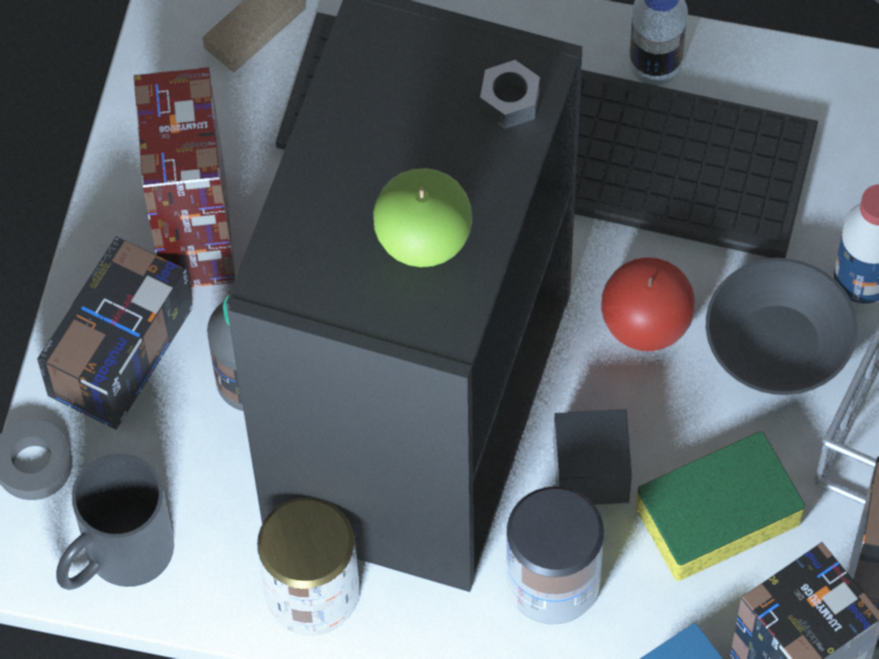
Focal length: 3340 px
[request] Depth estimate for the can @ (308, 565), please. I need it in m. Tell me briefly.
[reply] 2.51 m or so.
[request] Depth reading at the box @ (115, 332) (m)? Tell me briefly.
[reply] Around 2.64 m.
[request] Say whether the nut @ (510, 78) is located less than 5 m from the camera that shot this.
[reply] Yes
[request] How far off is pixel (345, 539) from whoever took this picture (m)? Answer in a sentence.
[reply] That's 2.52 m.
